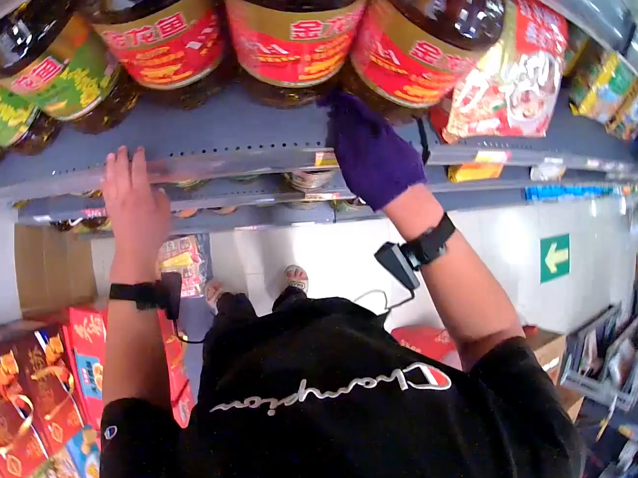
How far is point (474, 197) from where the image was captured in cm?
131.5

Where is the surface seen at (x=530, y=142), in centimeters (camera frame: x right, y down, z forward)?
(46.8, -18.6, 49.8)

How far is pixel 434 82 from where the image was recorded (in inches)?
11.48

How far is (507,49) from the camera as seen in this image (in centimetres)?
33.3

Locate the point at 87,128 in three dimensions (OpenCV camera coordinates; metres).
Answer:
(-0.381, -0.186, 0.364)

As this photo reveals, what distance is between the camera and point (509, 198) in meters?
1.372

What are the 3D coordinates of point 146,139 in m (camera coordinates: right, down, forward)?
(-0.278, -0.164, 0.409)

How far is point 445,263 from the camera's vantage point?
13.56 inches

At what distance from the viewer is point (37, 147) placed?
13.63 inches

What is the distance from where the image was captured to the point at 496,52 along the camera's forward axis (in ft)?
1.100

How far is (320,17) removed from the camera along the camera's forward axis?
8.17 inches

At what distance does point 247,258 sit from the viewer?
1335 mm
